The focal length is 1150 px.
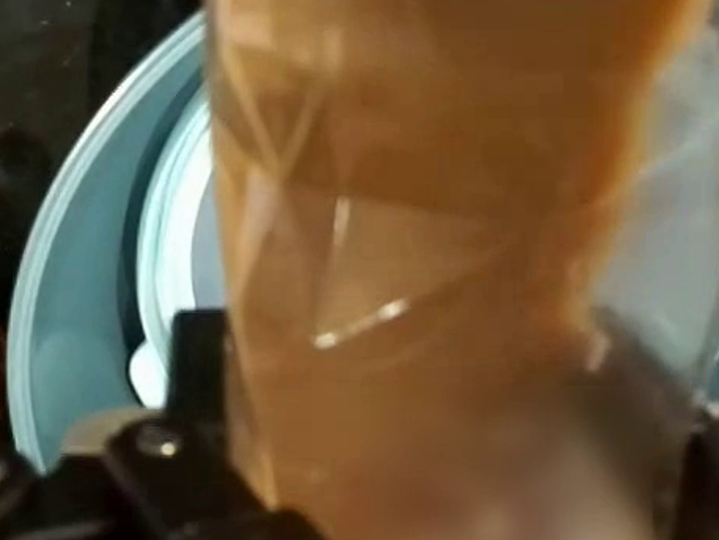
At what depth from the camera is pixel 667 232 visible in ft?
0.44

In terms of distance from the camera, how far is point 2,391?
0.42 m

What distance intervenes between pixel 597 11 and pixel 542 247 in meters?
0.03

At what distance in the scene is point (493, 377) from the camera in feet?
0.45

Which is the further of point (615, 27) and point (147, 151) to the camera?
point (147, 151)

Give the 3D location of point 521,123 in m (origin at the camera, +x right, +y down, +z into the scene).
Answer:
(0.017, -0.015, 0.124)

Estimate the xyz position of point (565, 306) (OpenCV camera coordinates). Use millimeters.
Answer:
(23, 4, 134)

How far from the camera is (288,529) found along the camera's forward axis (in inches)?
4.01

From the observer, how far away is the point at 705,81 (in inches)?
4.96

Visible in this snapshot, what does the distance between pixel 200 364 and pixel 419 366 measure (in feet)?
0.09

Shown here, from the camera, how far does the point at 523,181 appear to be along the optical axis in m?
0.13

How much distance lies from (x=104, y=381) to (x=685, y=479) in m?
0.28

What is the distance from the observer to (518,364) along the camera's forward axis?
13.6 cm

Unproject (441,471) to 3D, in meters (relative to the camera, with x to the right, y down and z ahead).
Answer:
(0.009, 0.024, 0.140)

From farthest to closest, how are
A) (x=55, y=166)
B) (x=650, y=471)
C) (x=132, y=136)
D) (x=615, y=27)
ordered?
1. (x=55, y=166)
2. (x=132, y=136)
3. (x=650, y=471)
4. (x=615, y=27)

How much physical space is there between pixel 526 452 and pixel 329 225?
1.42 inches

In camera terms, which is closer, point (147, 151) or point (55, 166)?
point (147, 151)

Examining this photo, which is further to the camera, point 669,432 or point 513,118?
point 669,432

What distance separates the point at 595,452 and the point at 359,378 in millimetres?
29

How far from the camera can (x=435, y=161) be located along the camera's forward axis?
4.98 inches

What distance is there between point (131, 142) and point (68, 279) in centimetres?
5.1

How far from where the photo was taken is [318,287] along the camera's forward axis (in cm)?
13.4

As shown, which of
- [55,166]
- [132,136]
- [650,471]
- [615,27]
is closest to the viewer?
[615,27]
